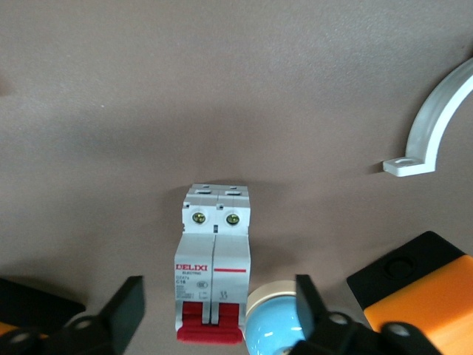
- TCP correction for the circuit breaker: 0.00 m to the left, then 0.03 m up
